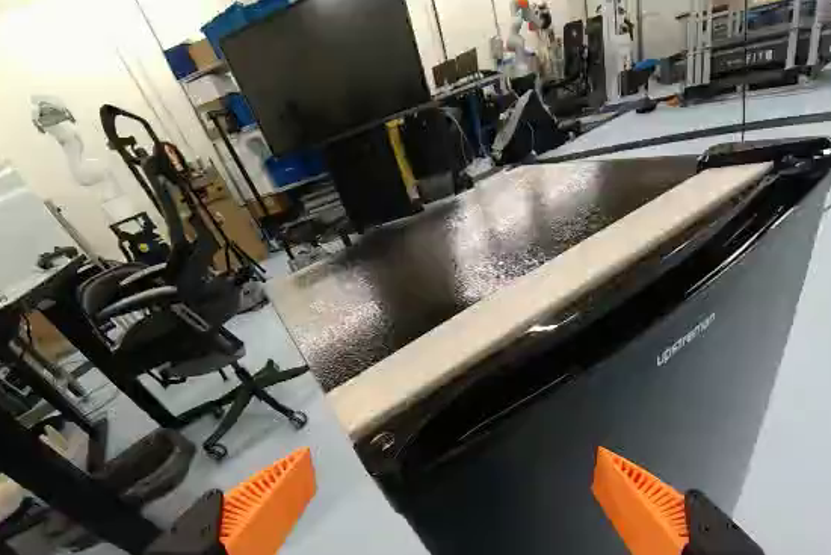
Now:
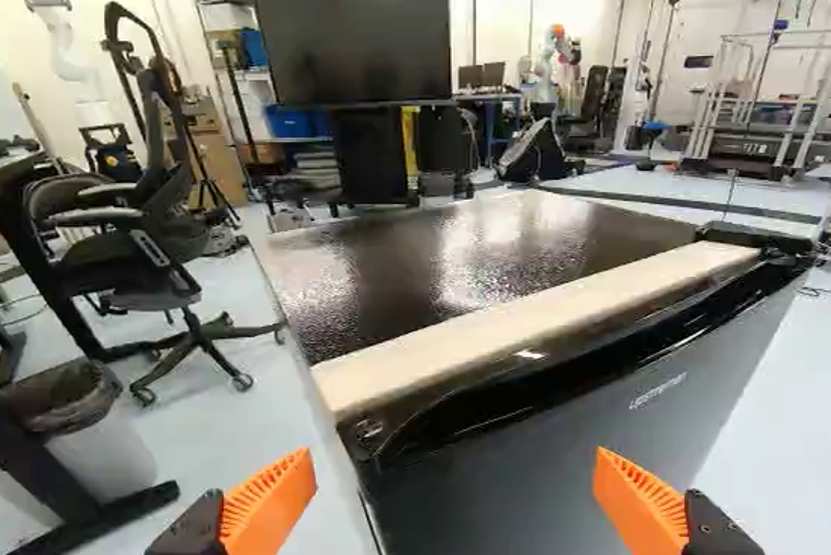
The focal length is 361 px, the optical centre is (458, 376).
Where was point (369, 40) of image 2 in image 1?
[340, 69]
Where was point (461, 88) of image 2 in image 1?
[439, 87]
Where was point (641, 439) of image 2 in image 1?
[683, 394]
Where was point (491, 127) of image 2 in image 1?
[477, 116]
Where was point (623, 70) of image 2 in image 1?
[598, 18]
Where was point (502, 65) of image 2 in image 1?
[474, 52]
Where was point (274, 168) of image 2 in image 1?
[284, 216]
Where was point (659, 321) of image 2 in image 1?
[671, 266]
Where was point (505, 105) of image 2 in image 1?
[486, 90]
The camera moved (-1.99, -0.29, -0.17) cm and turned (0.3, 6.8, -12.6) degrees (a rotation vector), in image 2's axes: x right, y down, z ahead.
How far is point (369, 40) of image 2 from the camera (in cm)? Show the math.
Same point in image 1: (340, 69)
Lens distortion: small
Corrected for the turn = (340, 69) rotated by (-0.3, -6.8, 12.6) degrees = (365, 38)
Shift in x = 365 - 369 = -4 px, too small to triangulate
Depth ≈ 270.3 cm
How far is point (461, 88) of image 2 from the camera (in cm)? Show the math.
Same point in image 1: (439, 87)
Lens distortion: small
Corrected for the turn = (439, 87) rotated by (-0.3, -6.8, 12.6) degrees = (460, 87)
Shift in x = 460 - 461 = -1 px, too small to triangulate
Depth ≈ 582.7 cm
